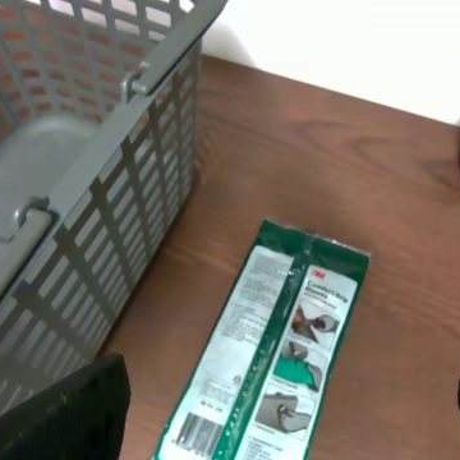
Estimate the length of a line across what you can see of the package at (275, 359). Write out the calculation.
Real span ≈ 13.1 cm
Endpoints: (209, 338), (328, 377)
Span in pixels = √((328 - 209)² + (377 - 338)²) = 125 px
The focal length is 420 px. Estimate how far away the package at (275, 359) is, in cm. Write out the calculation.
Distance from the camera = focal length · real span / span in pixels = 420 · 13.1 / 125 = 44.0 cm
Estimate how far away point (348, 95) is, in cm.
66.5
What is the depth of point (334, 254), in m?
0.51
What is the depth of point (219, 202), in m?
0.54
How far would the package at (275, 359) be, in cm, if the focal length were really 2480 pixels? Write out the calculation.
Distance from the camera = focal length · real span / span in pixels = 2480 · 13.1 / 125 = 259.9 cm
